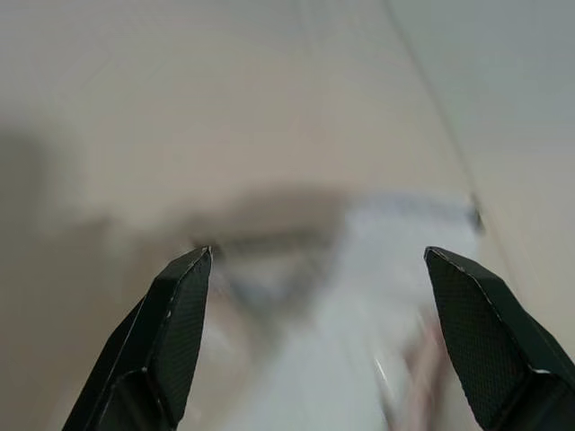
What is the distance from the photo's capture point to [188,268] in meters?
0.089

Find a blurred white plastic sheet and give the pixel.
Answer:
(395, 297)

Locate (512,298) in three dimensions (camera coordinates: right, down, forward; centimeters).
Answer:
(4.7, 1.8, 7.6)

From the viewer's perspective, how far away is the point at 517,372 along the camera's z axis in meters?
0.067

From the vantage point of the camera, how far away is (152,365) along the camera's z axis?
0.065 metres

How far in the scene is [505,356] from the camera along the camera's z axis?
0.070 meters

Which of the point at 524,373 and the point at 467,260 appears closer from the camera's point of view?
the point at 524,373

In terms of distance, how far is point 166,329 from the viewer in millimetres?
72

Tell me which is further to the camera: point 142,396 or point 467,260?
point 467,260

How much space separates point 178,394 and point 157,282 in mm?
25

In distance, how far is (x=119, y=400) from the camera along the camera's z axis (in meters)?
0.063

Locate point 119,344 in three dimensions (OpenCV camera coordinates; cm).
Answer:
(-3.4, 2.6, 7.2)

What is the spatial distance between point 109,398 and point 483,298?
76 mm

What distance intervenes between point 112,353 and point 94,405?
0.034 ft

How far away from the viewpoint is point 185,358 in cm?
8.0

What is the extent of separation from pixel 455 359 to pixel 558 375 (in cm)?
2.9

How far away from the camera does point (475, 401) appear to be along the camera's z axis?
0.079 meters
